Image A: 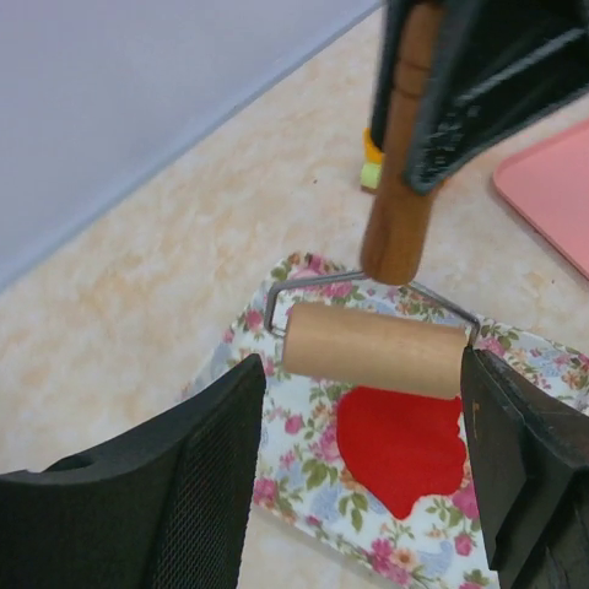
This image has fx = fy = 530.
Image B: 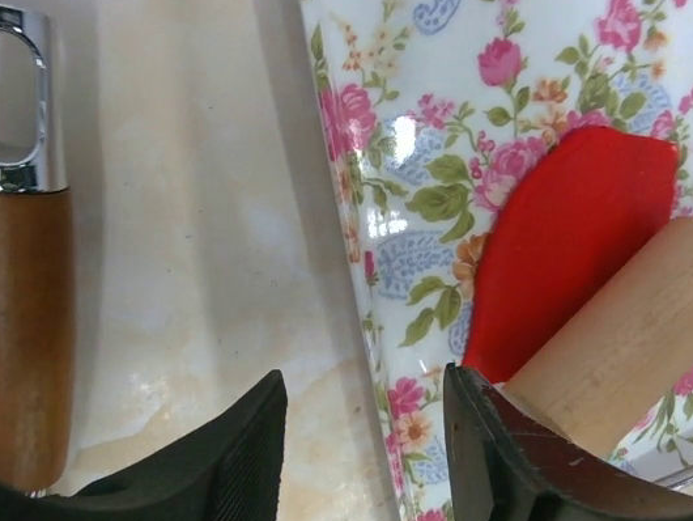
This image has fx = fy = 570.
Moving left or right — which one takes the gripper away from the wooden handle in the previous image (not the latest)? Left
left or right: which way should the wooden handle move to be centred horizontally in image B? Right
